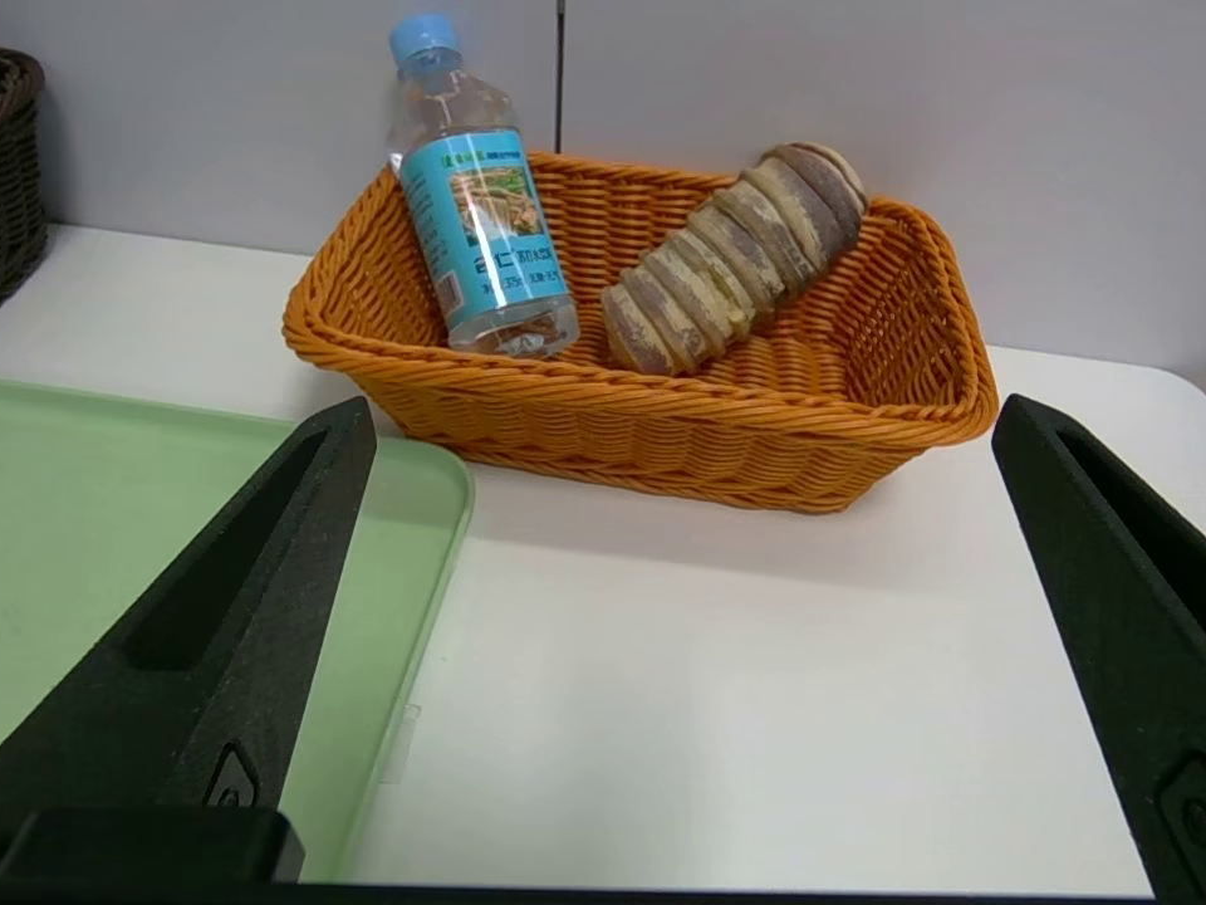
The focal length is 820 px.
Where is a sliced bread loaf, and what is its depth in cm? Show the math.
Location: (736, 253)
Edge pixels: (616, 356), (851, 166)
Size in pixels = sqrt((851 - 616)^2 + (356 - 166)^2) = 302 px
Actual size: about 14.9 cm
Distance from the camera = focal length * actual size / size in pixels = 820 * 14.9 / 302 = 40.5 cm
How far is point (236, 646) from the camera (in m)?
0.079
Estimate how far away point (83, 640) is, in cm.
31.4
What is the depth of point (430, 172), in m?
0.382
